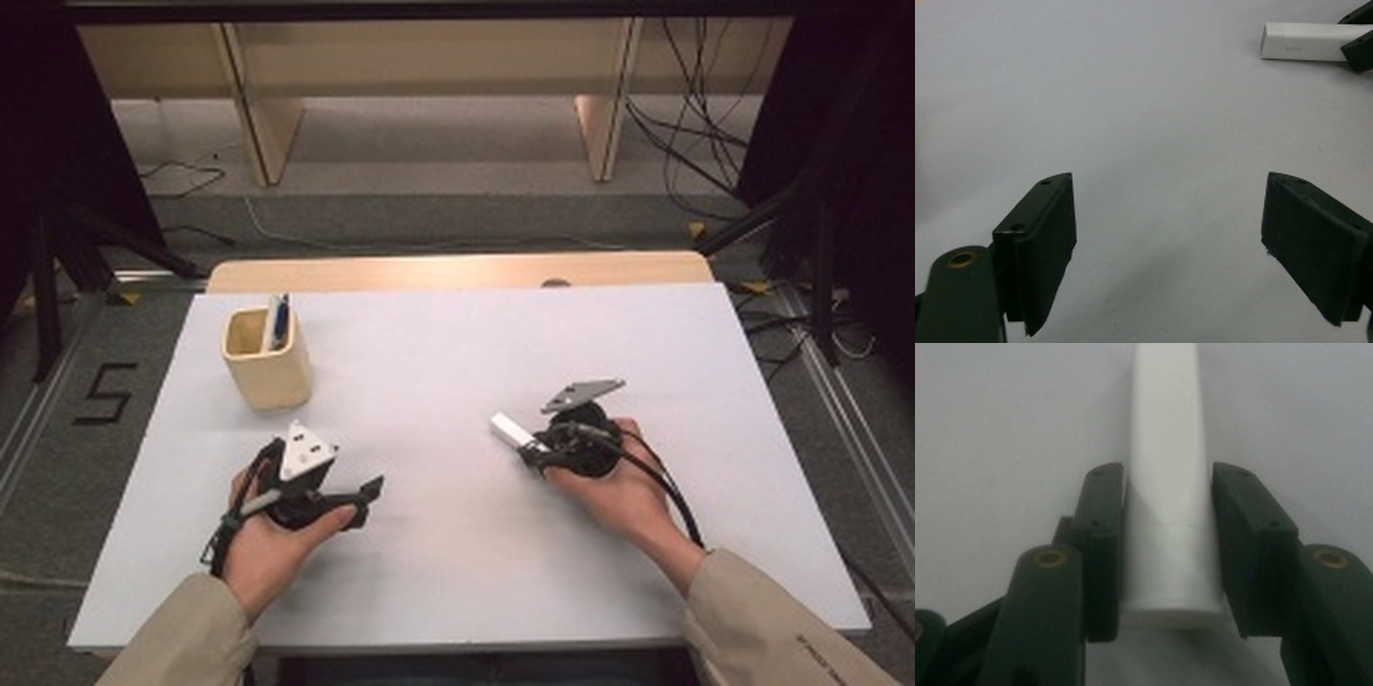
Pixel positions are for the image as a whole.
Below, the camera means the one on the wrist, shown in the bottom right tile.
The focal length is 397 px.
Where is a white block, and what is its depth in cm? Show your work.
Location: (1164, 432)
Edge pixels: (1129, 477), (1208, 470)
Apparent span = sqrt((1208 - 1129)^2 + (477 - 470)^2) = 79 px
True span ≈ 1.6 cm
Distance = focal length * true span / apparent span = 397 * 1.6 / 79 = 8.0 cm
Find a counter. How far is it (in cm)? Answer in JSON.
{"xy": [928, 387], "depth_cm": 14.0}
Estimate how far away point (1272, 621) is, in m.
0.067
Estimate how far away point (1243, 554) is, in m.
0.067
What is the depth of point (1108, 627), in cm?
6.8
